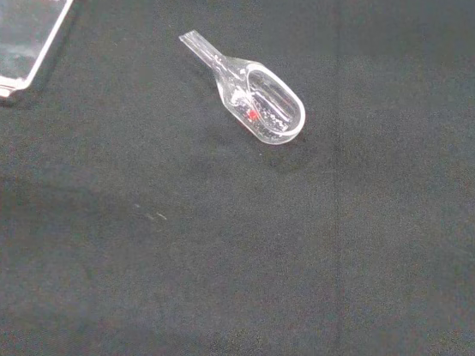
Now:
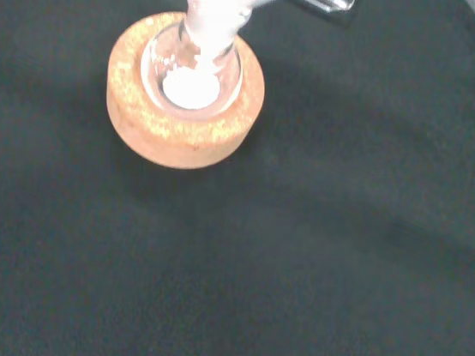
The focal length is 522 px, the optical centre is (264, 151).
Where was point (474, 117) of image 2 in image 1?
[203, 170]
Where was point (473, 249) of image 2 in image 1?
[195, 336]
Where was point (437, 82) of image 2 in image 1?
[154, 142]
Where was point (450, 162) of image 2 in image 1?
[167, 233]
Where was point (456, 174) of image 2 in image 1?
[175, 245]
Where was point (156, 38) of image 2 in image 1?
out of view
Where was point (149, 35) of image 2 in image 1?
out of view
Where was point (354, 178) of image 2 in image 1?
[21, 290]
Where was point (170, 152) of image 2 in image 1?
out of view
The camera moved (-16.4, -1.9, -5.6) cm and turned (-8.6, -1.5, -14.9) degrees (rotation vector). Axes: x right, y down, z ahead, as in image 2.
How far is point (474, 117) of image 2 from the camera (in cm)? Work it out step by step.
Match in image 1: (203, 170)
Lens distortion: small
With the camera's turn undone = (203, 170) rotated by (8.6, 1.5, 14.9) degrees = (224, 78)
Disparity in x = 224 - 474 = -250 px
Pixels from centre = 224 - 264 = -40 px
Depth = (focal length · move right - pixels from centre · move ahead) / disparity = (522 · (-16.4) - (-40) · (-5.6)) / (-250) = (-8560.8 - 224) / (-250) = -8784.8 / (-250) = 35.1 cm
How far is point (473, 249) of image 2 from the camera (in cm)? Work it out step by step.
Match in image 1: (195, 336)
Lens distortion: small
With the camera's turn undone = (195, 336) rotated by (8.6, 1.5, 14.9) degrees = (178, 231)
Disparity in x = 178 - 473 = -295 px
Pixels from centre = 178 - 264 = -86 px
Depth = (focal length · move right - pixels from centre · move ahead) / disparity = (522 · (-16.4) - (-86) · (-5.6)) / (-295) = (-8560.8 - 481.6) / (-295) = -9042.4 / (-295) = 30.7 cm
